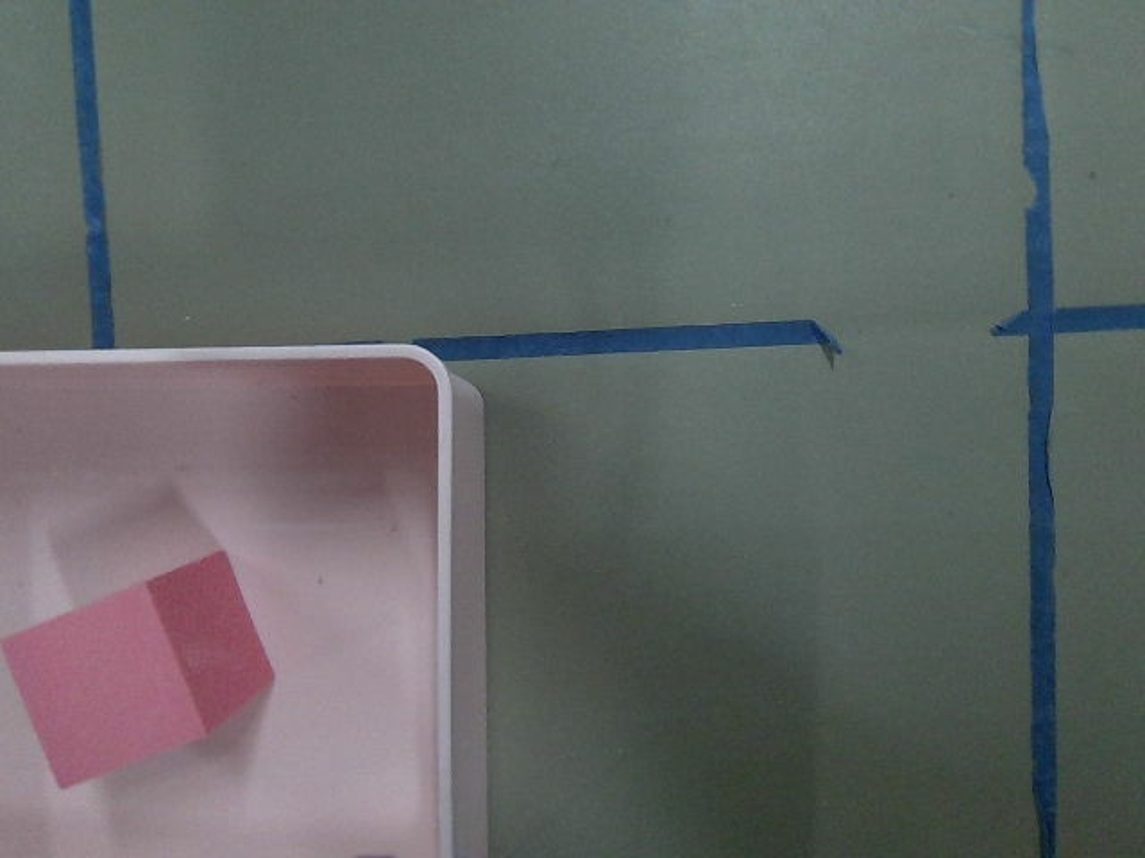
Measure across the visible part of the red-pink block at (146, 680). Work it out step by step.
True span ~ 6.0 cm
Edges: (112, 596), (173, 747)
Apparent span = sqrt((173 - 112)**2 + (747 - 596)**2) = 163 px
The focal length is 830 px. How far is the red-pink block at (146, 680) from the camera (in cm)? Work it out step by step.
Distance = focal length * true span / apparent span = 830 * 6.0 / 163 = 30.6 cm
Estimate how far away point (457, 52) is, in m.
0.347
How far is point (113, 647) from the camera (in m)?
0.304
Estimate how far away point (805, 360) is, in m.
0.341
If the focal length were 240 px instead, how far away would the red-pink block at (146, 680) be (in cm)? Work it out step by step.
Distance = focal length * true span / apparent span = 240 * 6.0 / 163 = 8.8 cm
